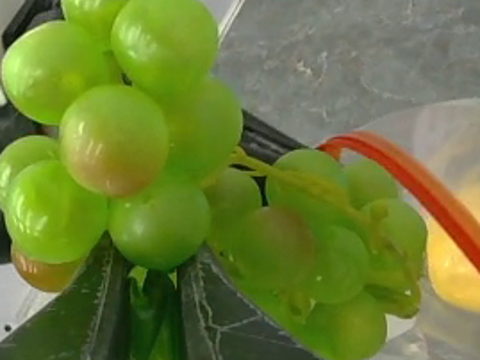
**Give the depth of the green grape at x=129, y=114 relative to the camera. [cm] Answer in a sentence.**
In this image, the depth of the green grape at x=129, y=114 is roughly 11.3 cm.

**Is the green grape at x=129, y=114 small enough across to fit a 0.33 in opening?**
no

